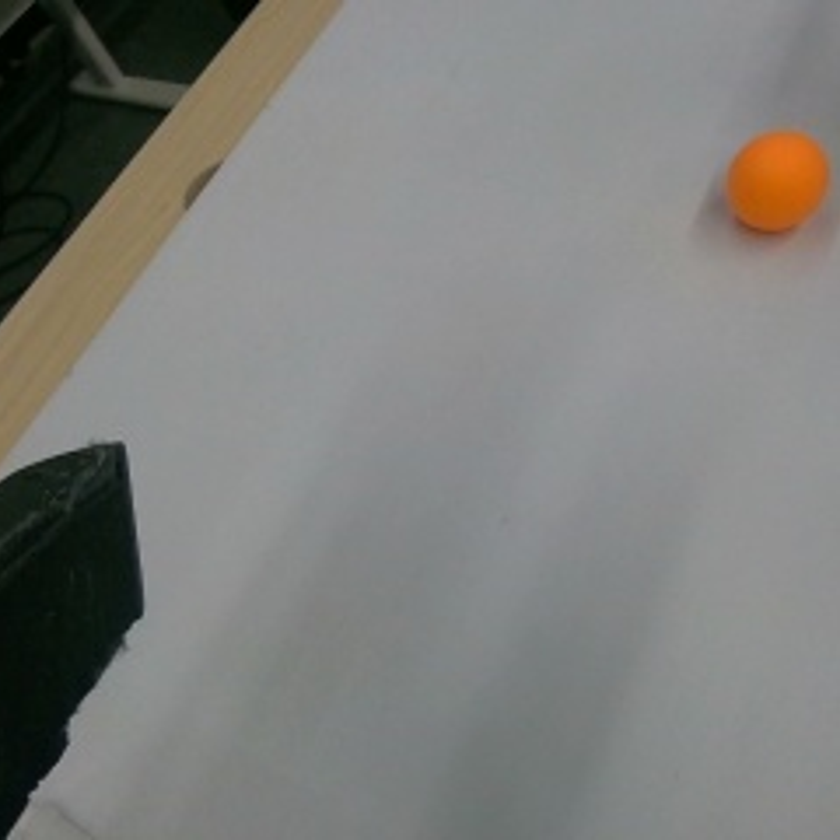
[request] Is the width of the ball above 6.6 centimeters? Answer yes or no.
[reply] no
